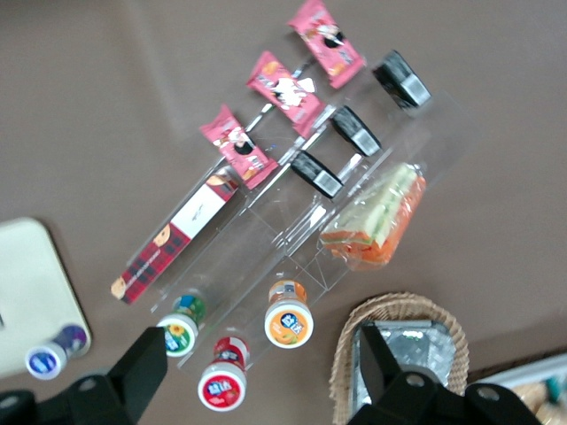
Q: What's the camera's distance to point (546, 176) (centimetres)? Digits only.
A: 59.1
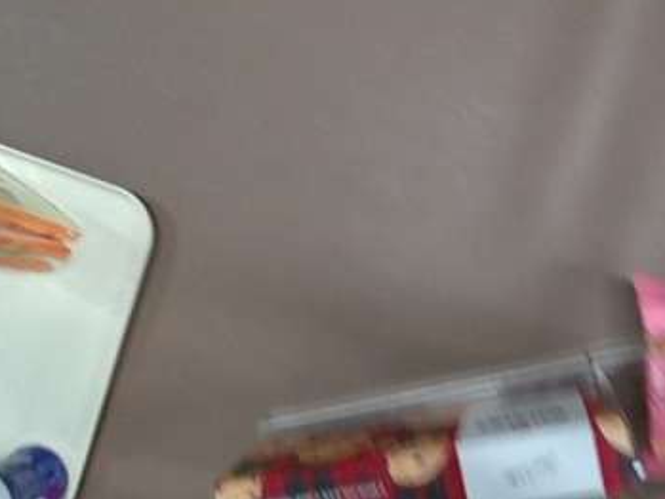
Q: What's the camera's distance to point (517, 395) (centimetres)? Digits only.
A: 48.0
